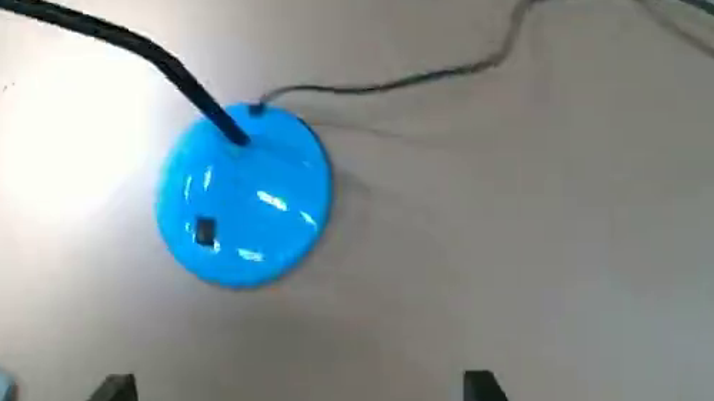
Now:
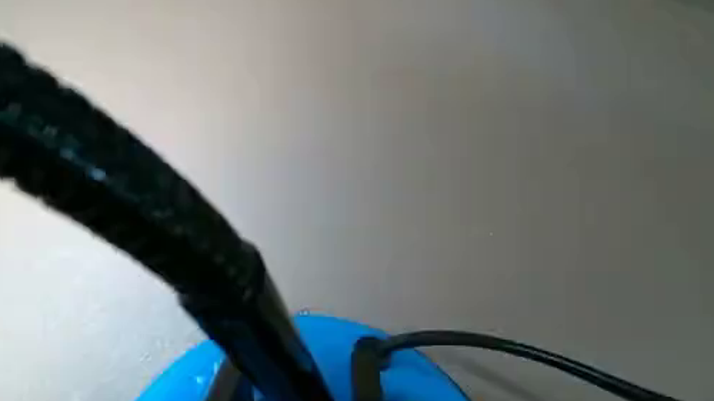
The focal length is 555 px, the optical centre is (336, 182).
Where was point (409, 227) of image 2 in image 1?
[266, 53]
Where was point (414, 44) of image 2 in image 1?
out of view
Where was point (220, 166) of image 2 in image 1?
[171, 43]
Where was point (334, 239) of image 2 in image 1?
[233, 66]
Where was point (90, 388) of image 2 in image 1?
[137, 157]
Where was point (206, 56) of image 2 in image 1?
out of view
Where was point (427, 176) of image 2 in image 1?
[272, 26]
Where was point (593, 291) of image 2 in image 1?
[348, 63]
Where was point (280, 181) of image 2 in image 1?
[202, 45]
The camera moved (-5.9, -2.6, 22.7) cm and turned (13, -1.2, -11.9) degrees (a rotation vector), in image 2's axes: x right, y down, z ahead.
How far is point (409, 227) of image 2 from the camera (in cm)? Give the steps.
Match in image 1: (266, 53)
Lens distortion: small
With the camera's turn undone = (266, 53) rotated by (-13, 1.2, 11.9) degrees = (294, 170)
Disparity in x = 294 - 409 = -115 px
Pixels from centre = 294 - 336 = -42 px
Depth = (focal length * move right - pixels from centre * move ahead) / disparity = (555 * (-5.9) - (-42) * 22.7) / (-115) = (-3274.5 - (-953.4)) / (-115) = -2321.1 / (-115) = 20.2 cm
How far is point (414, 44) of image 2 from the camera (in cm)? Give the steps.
Match in image 1: out of view, so can't triangulate
Depth: about 24.8 cm
